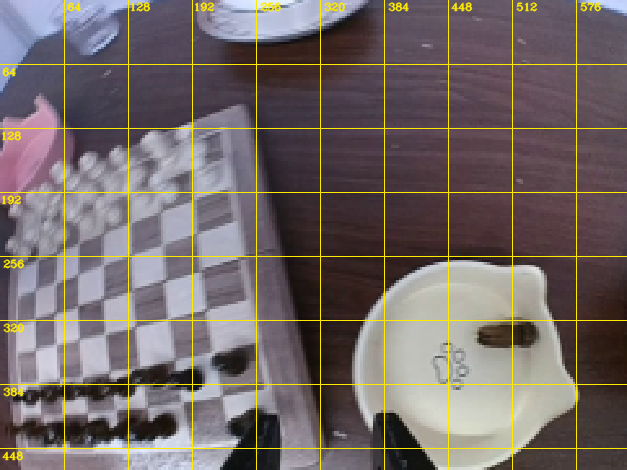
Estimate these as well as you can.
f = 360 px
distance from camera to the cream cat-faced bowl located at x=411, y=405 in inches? 8.1
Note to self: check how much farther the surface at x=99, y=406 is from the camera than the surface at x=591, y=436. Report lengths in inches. 1.8
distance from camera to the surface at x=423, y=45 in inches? 13.0
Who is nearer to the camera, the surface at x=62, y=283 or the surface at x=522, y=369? surface at x=522, y=369
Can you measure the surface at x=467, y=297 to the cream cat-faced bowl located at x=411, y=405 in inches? 3.1
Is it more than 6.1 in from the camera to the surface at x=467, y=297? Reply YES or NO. YES
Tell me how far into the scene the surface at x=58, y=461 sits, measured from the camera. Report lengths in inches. 8.2
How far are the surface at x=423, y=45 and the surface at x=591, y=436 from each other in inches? 15.0
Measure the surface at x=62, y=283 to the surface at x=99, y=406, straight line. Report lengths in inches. 4.5
